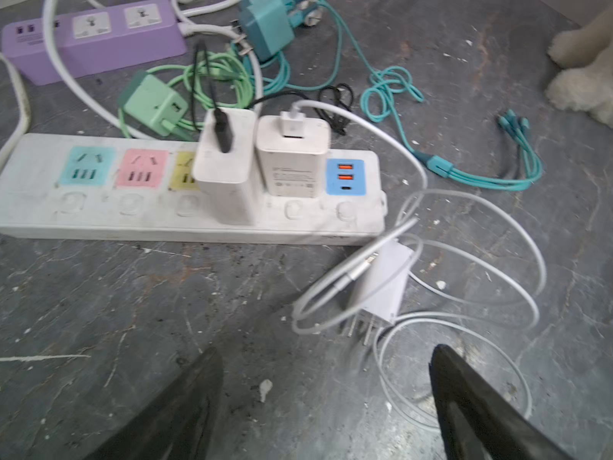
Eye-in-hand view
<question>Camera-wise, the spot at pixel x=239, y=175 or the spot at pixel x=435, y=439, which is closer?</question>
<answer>spot at pixel x=239, y=175</answer>
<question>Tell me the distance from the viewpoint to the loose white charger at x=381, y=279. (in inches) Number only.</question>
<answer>6.7</answer>
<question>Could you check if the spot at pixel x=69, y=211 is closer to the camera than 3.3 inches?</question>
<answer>No.</answer>
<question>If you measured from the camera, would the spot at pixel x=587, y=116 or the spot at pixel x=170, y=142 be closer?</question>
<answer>spot at pixel x=170, y=142</answer>
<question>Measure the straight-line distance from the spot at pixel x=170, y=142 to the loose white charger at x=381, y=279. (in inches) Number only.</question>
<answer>8.0</answer>
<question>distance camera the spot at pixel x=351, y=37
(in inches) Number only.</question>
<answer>12.4</answer>
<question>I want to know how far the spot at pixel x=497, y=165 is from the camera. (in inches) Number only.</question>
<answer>10.2</answer>
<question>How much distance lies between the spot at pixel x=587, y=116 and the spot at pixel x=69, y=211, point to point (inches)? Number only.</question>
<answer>21.3</answer>
